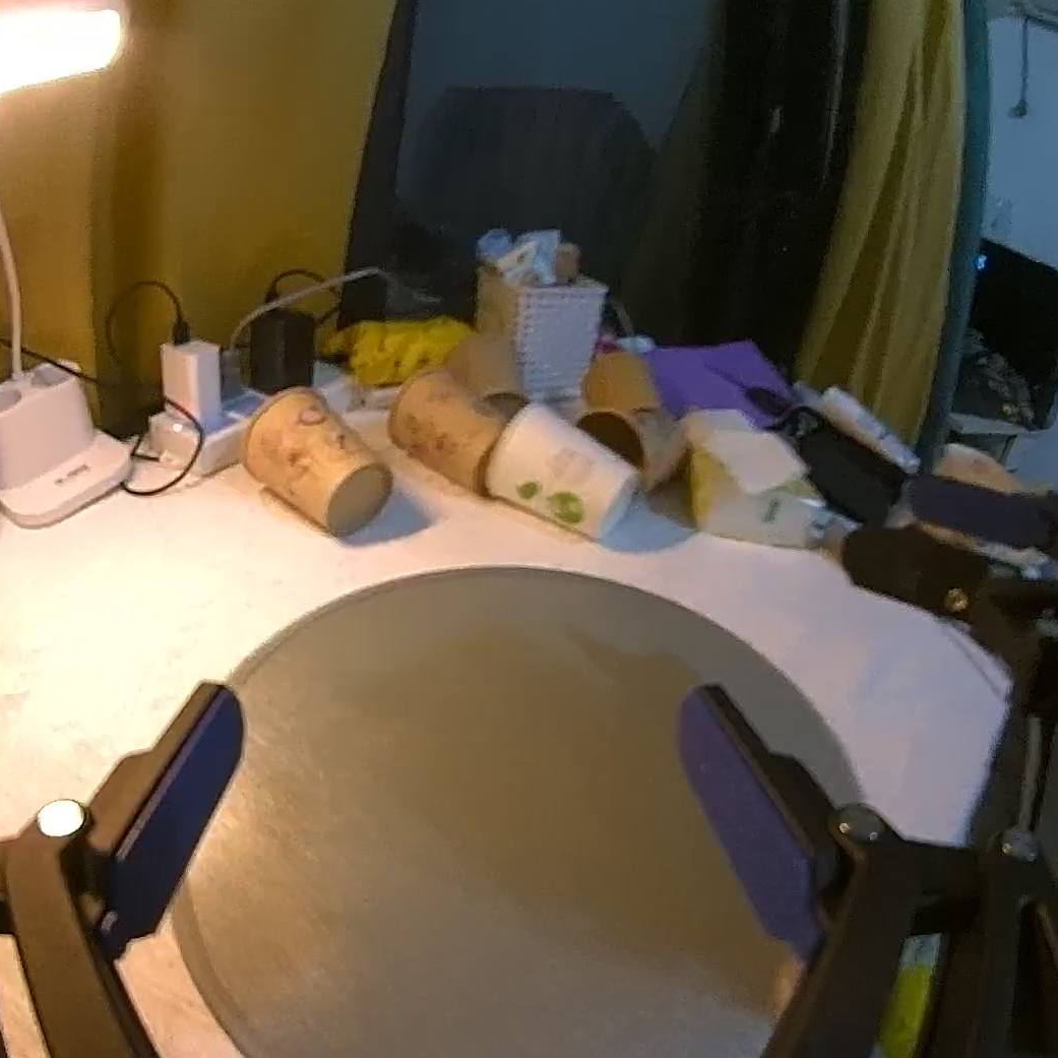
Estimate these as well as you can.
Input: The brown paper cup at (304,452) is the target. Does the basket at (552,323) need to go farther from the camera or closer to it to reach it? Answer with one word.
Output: Closer
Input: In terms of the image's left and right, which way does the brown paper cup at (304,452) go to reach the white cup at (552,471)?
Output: Right
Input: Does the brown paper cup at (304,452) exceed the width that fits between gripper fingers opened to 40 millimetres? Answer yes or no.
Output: Yes
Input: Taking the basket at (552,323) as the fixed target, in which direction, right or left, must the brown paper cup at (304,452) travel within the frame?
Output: Right
